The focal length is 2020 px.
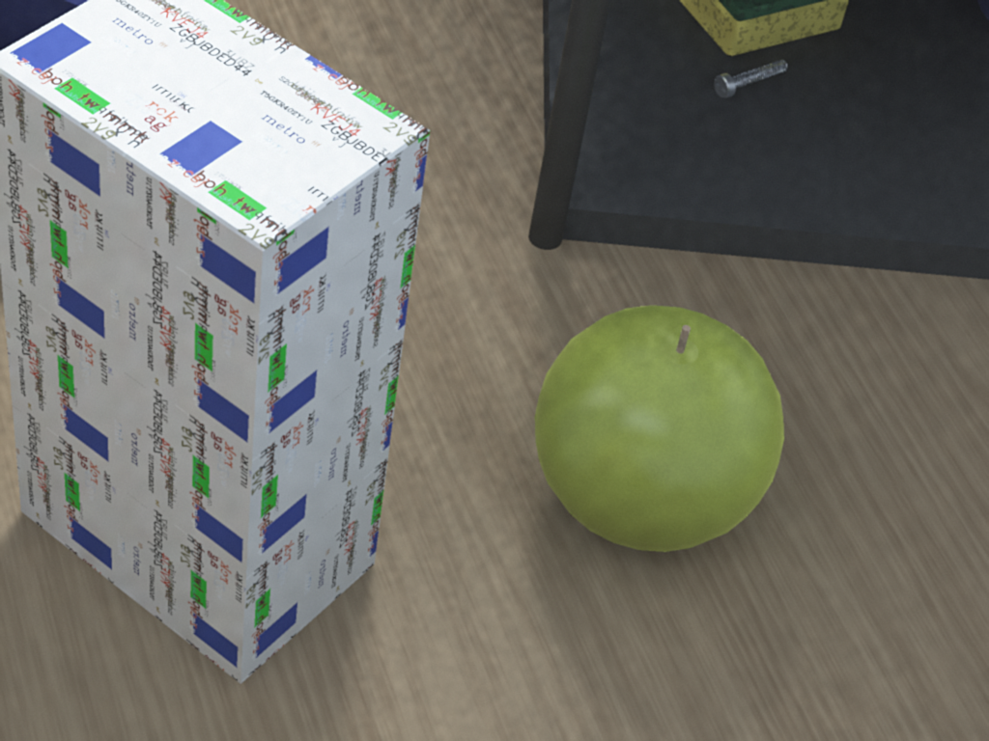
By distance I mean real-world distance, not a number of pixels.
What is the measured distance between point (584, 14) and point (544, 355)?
12.3 cm

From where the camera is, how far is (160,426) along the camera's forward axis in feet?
1.821

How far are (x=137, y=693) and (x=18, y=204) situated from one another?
158mm

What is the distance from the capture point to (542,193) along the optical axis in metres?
0.738

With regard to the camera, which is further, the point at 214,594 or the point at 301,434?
the point at 214,594

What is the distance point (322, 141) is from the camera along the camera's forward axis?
19.82 inches

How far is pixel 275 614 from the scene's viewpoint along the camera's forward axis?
1.981 feet

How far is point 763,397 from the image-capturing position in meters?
0.631

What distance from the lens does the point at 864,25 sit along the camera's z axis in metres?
0.847

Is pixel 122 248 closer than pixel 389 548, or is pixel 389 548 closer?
pixel 122 248

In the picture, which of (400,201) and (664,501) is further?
(664,501)

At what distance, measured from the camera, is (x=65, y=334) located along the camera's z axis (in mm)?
561

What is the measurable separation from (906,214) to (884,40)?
4.21 inches

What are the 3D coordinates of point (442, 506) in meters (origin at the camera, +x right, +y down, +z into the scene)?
(-0.017, 0.045, 0.668)

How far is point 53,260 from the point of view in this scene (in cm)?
54.2

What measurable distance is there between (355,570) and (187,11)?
194mm

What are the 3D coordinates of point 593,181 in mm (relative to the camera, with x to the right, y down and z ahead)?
(37, -71, 761)
